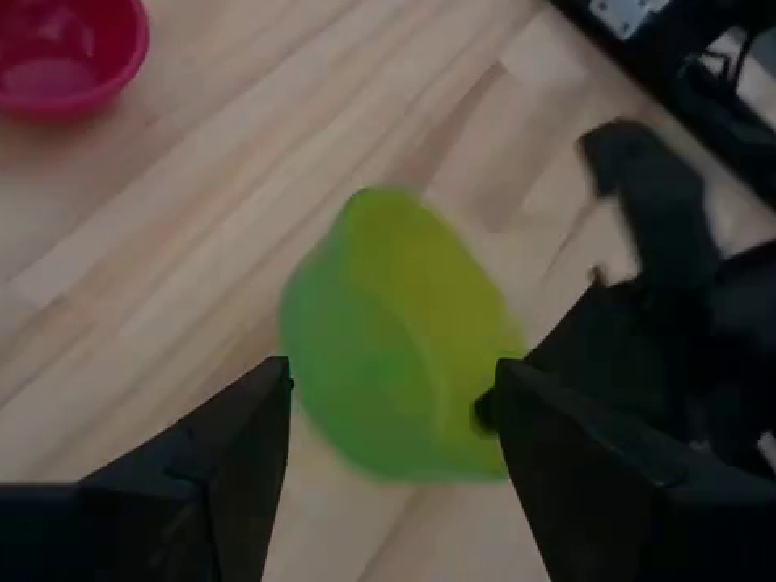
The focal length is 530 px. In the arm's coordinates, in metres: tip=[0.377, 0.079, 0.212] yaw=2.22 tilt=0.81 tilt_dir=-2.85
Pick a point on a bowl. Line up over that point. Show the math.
Bowl: pixel (41, 57)
Where the gripper would land: (247, 470)
Offset right in the image ≈ -0.146 m
Offset up in the image ≈ 0.230 m
Image right, in the arm's axes = (cos(yaw), sin(yaw)) = (cos(2.22), sin(2.22)) = (-0.605, 0.797)
Image up, in the arm's axes = (-sin(yaw), cos(yaw)) = (-0.797, -0.605)
Move = offset right × image right + offset up × image up = -0.146 × (-0.605, 0.797) + 0.230 × (-0.797, -0.605) = (-0.095, -0.256) m
Goal = tip + move = (0.377, 0.079) + (-0.095, -0.256) = (0.282, -0.177) m
Distance to move = √((-0.095)² + (-0.256)²) = 0.273 m
Lined up already (within 0.02 m)? 0.273 ≥ 0.02, so no
